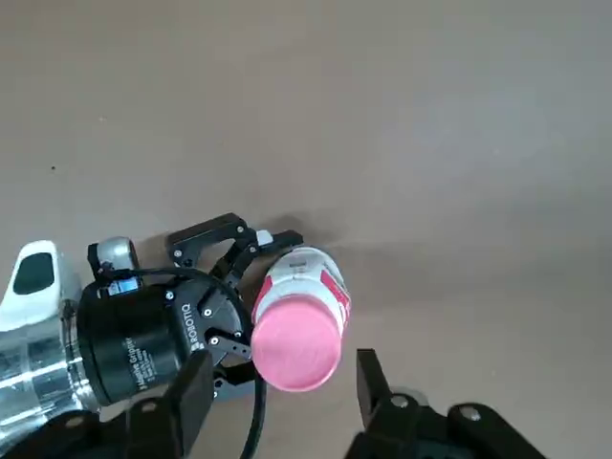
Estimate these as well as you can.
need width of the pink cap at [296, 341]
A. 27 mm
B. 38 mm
B. 38 mm
